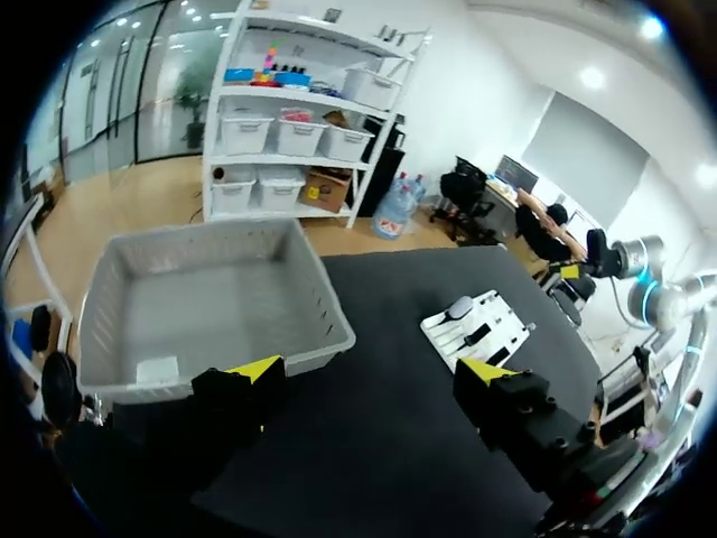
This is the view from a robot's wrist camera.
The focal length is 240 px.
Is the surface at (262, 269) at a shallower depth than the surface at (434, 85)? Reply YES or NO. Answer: YES
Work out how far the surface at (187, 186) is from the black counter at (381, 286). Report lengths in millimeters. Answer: 2300 mm
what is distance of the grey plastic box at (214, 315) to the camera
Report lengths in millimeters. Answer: 281 mm
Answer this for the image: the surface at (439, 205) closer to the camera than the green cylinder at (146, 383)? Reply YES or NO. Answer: not in the image
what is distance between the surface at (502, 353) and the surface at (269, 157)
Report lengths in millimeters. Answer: 1461 mm
